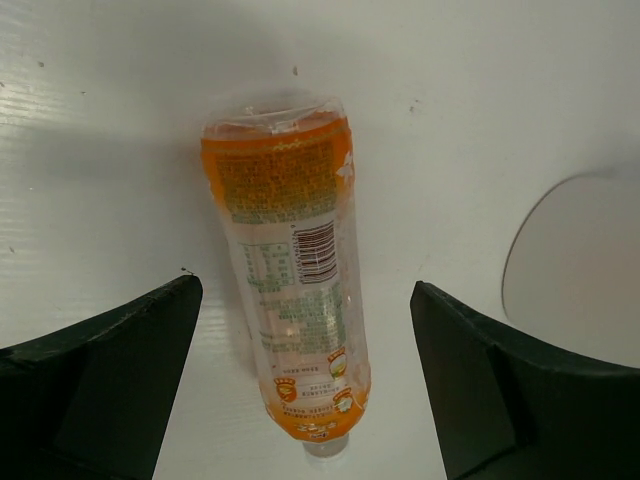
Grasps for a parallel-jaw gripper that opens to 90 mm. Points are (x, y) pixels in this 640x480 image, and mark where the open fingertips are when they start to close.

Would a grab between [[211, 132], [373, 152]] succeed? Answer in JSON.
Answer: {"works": false, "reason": "off_balance"}

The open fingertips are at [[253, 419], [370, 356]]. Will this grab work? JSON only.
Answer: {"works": false, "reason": "off_balance"}

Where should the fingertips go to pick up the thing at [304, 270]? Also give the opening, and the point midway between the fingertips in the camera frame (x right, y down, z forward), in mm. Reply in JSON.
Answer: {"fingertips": [[212, 320], [357, 252]], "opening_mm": 83, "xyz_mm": [-15, 20, 199]}

